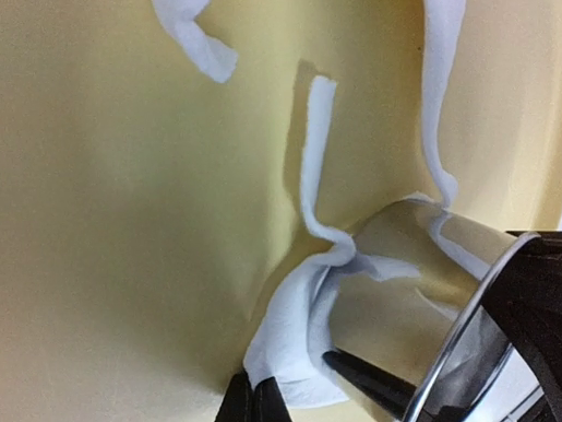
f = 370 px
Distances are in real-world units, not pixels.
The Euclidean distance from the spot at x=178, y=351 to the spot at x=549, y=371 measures 9.5 cm.
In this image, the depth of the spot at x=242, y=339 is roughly 8.7 cm.
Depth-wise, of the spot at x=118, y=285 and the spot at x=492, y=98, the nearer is the spot at x=118, y=285.
